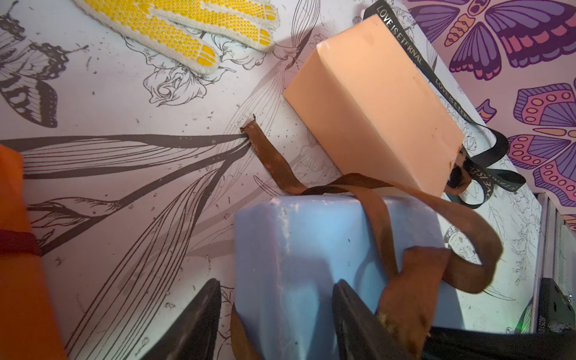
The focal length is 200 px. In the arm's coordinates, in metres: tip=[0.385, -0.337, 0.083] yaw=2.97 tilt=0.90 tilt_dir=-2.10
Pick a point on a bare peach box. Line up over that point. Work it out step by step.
Bare peach box: at (361, 95)
Spot straight below the gripper: (278, 291)
Error right in the image ≈ 0.078 m
Error up in the image ≈ 0.135 m
Image right, in the arm's axes = (cos(yaw), sin(yaw)) = (cos(2.97), sin(2.97)) = (-0.985, 0.171)
Image up, in the arm's axes = (-sin(yaw), cos(yaw)) = (-0.171, -0.985)
Move = error right * image right + error up * image up = 0.078 * (-0.985, 0.171) + 0.135 * (-0.171, -0.985) = (-0.100, -0.120) m
Target = tip + move = (0.385, -0.337) + (-0.100, -0.120) = (0.285, -0.457) m
Distance to move = sqrt((-0.100)^2 + (-0.120)^2) = 0.156 m
Lined up already (within 0.02 m)? 0.156 >= 0.02, so no
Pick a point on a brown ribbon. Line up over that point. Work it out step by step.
Brown ribbon: at (406, 304)
Spot straight below the gripper: (278, 291)
Error right in the image ≈ 0.050 m
Error up in the image ≈ -0.005 m
Image right, in the arm's axes = (cos(yaw), sin(yaw)) = (cos(2.97), sin(2.97)) = (-0.985, 0.171)
Image up, in the arm's axes = (-sin(yaw), cos(yaw)) = (-0.171, -0.985)
Move = error right * image right + error up * image up = 0.050 * (-0.985, 0.171) + (-0.005) * (-0.171, -0.985) = (-0.048, 0.013) m
Target = tip + move = (0.385, -0.337) + (-0.048, 0.013) = (0.337, -0.324) m
Distance to move = sqrt((-0.048)^2 + 0.013^2) = 0.050 m
Lined up already (within 0.02 m)? 0.050 >= 0.02, so no
